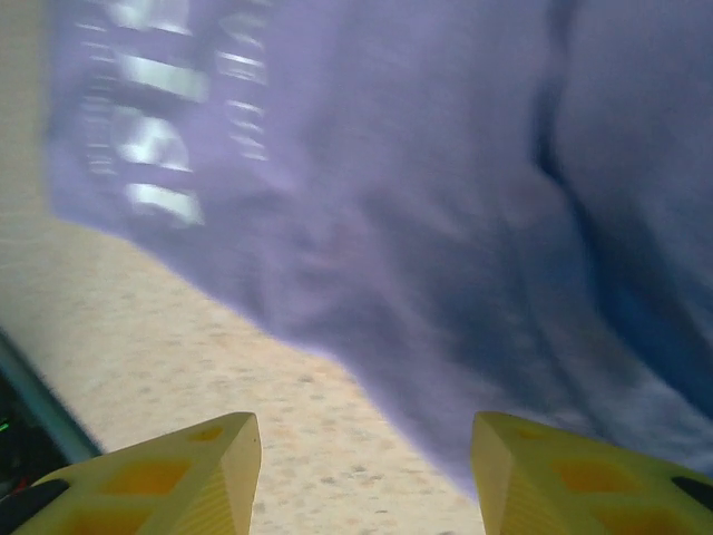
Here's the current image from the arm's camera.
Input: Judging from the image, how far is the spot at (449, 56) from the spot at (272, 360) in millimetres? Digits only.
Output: 126
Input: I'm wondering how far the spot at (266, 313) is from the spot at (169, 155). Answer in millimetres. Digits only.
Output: 78
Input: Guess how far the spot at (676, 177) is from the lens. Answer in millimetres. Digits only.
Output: 92
